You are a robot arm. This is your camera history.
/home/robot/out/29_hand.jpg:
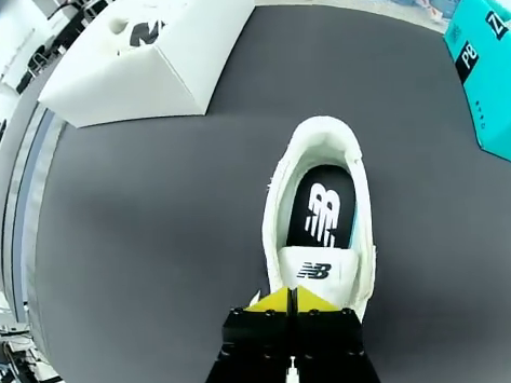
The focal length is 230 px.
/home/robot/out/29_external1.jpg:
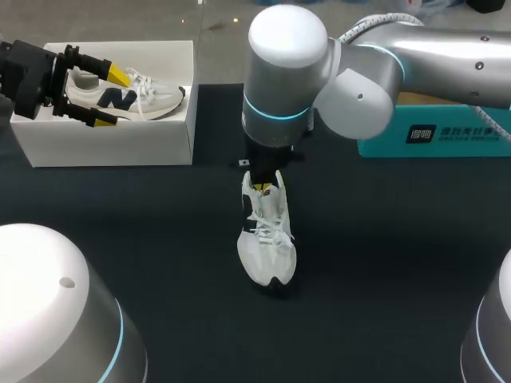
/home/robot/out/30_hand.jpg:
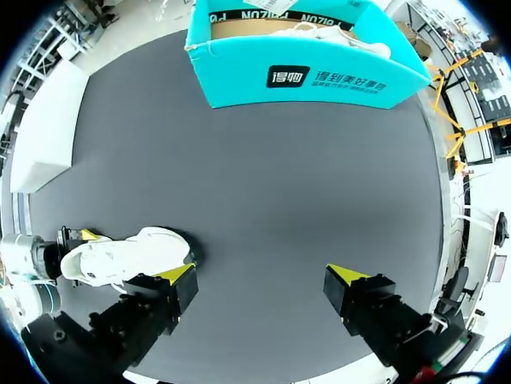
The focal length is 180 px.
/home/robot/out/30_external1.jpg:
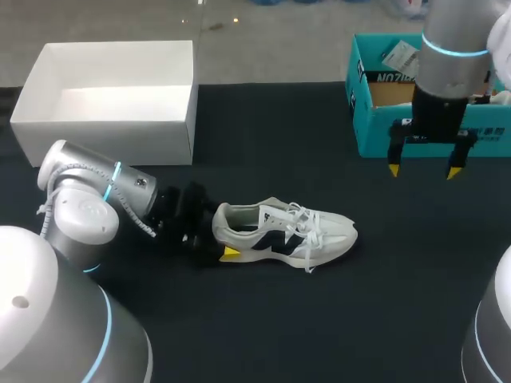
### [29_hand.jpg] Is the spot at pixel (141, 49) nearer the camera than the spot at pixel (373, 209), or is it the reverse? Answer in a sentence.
Of the spot at pixel (141, 49) and the spot at pixel (373, 209), nearest the camera position is the spot at pixel (141, 49).

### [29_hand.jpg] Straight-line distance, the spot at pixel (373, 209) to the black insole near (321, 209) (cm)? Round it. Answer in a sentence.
The distance from the spot at pixel (373, 209) to the black insole near (321, 209) is 8 centimetres.

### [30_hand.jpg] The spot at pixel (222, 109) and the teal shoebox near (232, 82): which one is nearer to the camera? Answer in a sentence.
Of the teal shoebox near (232, 82) and the spot at pixel (222, 109), the one nearer the lens is the teal shoebox near (232, 82).

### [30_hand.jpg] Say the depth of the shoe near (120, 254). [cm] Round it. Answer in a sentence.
Relative to the camera, the shoe near (120, 254) sits at a depth of 20 centimetres.

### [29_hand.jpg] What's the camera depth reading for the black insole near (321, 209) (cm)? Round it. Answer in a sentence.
Measured from the camera, the black insole near (321, 209) is 20 centimetres away.

